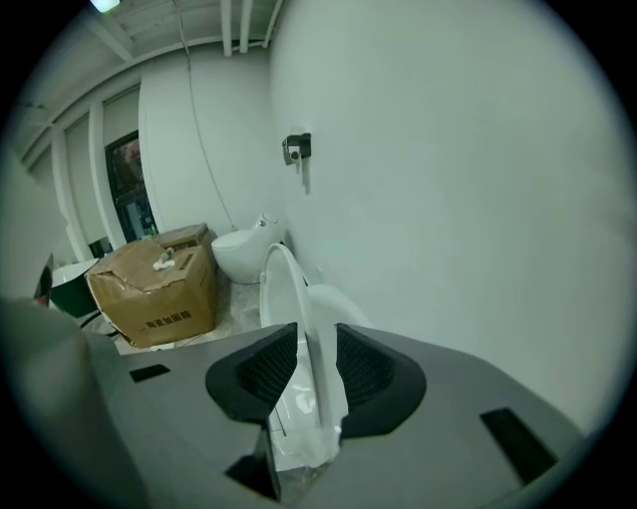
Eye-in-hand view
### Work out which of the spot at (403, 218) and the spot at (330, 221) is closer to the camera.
The spot at (403, 218).

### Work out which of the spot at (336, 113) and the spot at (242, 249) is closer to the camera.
The spot at (336, 113).

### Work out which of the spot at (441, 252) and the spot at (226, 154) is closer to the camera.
The spot at (441, 252).

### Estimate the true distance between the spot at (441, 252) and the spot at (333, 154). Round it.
47 cm.

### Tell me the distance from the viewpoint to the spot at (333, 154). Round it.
49 cm.

